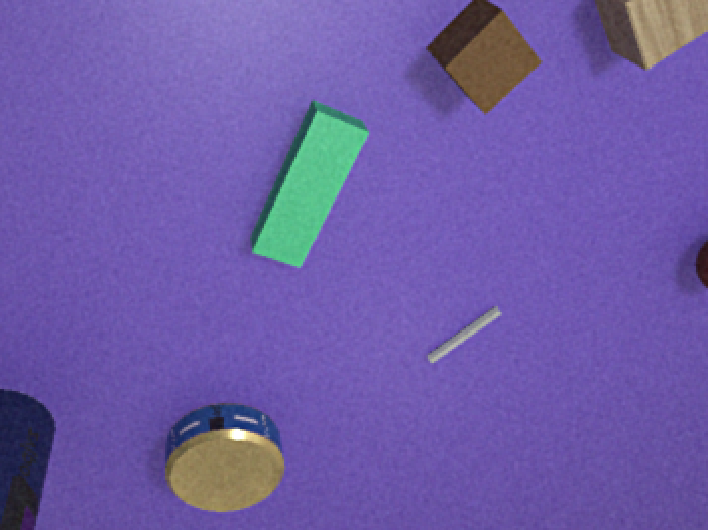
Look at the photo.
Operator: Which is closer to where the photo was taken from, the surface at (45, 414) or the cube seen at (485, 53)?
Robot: cube seen at (485, 53)
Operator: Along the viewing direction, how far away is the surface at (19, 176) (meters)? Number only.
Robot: 0.354
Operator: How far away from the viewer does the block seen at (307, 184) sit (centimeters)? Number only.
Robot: 37.3
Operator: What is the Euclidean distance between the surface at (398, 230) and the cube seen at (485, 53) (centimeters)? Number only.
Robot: 11.8
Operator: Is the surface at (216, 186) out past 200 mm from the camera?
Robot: Yes.
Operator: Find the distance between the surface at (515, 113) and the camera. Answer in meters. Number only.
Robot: 0.396
